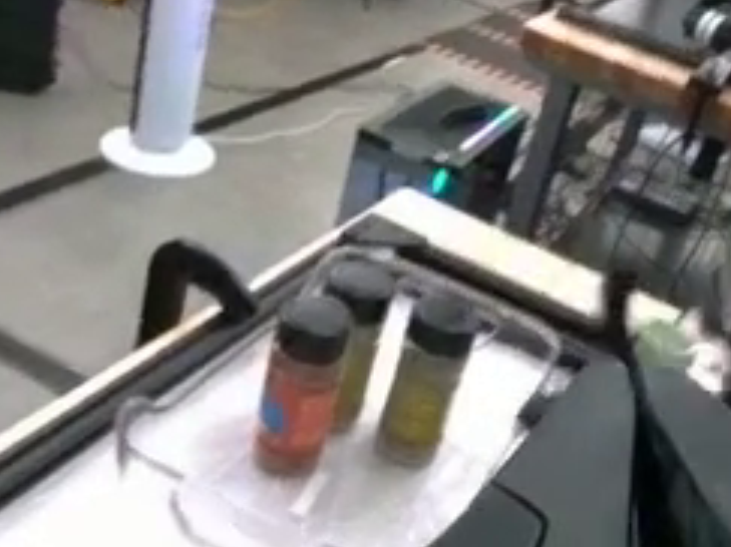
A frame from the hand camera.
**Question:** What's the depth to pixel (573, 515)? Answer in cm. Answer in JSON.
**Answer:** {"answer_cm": 6.9}

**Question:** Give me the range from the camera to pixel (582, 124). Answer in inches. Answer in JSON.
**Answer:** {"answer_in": 79.3}

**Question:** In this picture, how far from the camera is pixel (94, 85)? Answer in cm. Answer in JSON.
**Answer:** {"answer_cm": 312.3}

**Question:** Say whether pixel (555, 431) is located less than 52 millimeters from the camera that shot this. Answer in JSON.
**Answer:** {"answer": false}

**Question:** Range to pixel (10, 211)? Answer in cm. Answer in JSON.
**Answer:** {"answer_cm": 242.9}

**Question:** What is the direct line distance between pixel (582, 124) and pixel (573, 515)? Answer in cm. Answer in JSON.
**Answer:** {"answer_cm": 202.3}

